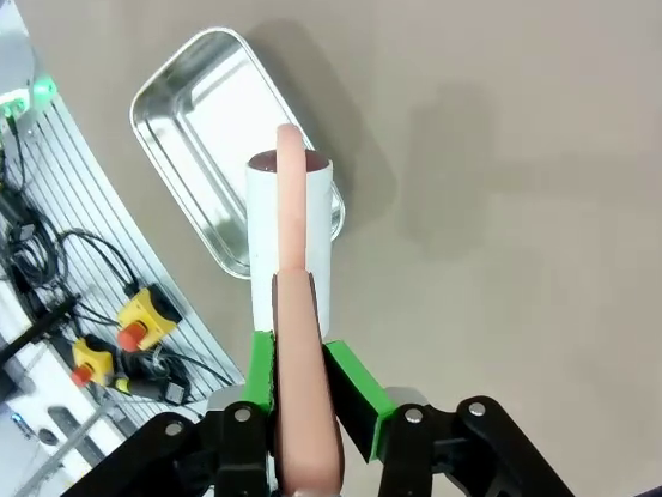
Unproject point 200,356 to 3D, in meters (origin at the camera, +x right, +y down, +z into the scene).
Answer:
(-0.225, 0.186, 0.713)

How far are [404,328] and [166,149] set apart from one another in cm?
27.3

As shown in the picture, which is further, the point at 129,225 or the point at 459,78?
the point at 129,225

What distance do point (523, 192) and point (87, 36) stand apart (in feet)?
1.476

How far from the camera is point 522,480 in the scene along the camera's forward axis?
0.266 feet

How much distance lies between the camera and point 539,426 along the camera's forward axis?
0.405 metres

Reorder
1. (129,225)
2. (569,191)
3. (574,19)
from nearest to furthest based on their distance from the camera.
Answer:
(574,19), (569,191), (129,225)

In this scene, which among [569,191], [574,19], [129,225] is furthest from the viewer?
[129,225]

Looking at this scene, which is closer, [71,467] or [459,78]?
[459,78]

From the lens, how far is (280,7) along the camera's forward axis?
1.040 ft

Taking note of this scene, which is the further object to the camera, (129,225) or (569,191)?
(129,225)

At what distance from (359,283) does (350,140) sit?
131 millimetres

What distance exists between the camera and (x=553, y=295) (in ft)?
1.144

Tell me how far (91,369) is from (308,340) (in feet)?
2.575

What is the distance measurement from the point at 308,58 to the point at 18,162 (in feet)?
2.194

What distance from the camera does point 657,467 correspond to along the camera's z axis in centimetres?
37.8

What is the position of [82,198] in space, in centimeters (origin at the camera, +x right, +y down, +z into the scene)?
(-42.2, -8.7, 65.2)

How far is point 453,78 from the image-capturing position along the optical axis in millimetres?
306

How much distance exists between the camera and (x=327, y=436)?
4.25 inches

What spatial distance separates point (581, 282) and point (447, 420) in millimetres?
295

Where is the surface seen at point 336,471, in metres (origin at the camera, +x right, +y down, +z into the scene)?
(0.002, 0.057, 0.102)

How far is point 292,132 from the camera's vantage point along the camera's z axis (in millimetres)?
178

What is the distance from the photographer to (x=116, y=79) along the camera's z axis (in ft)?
1.256
